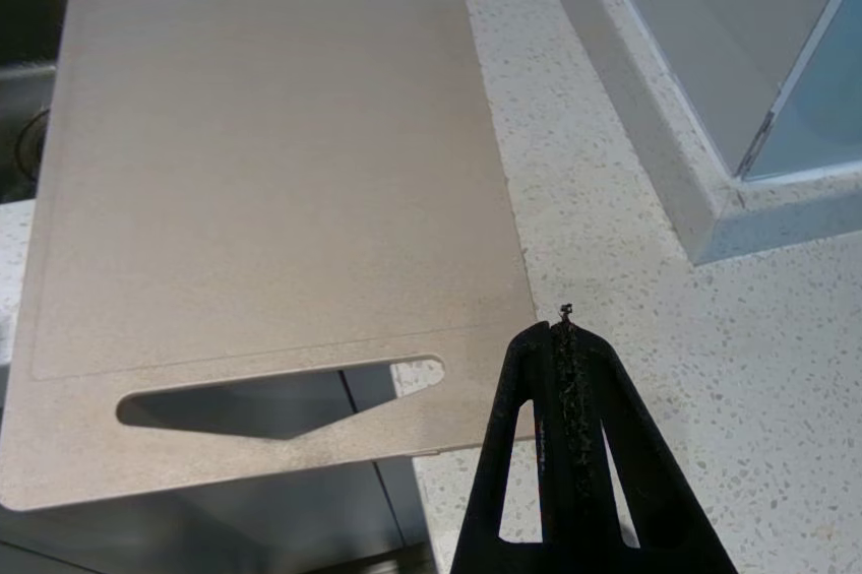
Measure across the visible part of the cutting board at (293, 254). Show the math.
Actual size: about 24.5 cm
Endpoints: (28, 254), (520, 254)
Size in pixels = 520 - 28 = 492 px
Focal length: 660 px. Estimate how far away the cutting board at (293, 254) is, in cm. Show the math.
Depth = focal length * actual size / size in pixels = 660 * 24.5 / 492 = 32.9 cm
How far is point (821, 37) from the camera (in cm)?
25.1
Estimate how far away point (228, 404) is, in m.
0.306
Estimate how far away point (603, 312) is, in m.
0.335
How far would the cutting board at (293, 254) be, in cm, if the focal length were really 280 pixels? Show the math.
Depth = focal length * actual size / size in pixels = 280 * 24.5 / 492 = 13.9 cm
